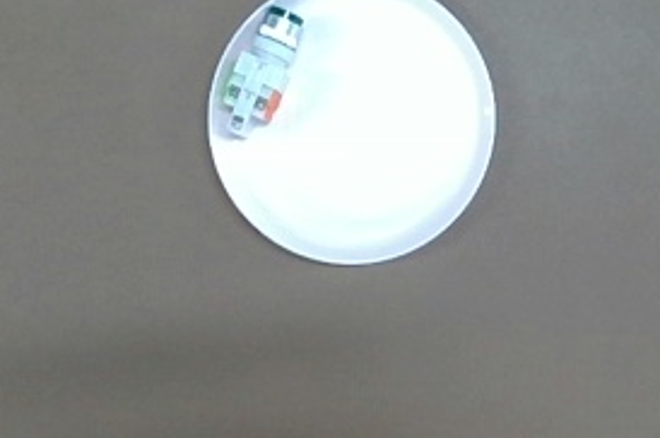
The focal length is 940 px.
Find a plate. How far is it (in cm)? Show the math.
Position in the image: (374, 152)
Endpoints: (208, 119), (495, 119)
Apparent size = 495 - 208 = 287 px
Actual size ≈ 18.5 cm
Distance = focal length · actual size / apparent size = 940 · 18.5 / 287 = 60.6 cm
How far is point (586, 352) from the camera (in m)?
0.627
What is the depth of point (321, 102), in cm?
61.1
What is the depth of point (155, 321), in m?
0.633
